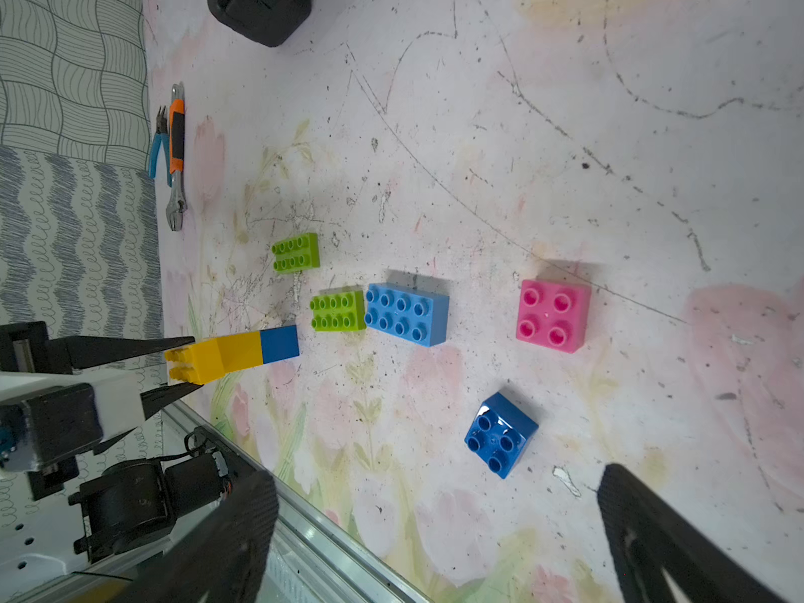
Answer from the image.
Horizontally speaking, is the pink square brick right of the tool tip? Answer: yep
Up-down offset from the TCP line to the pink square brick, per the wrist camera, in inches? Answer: up 0.3 inches
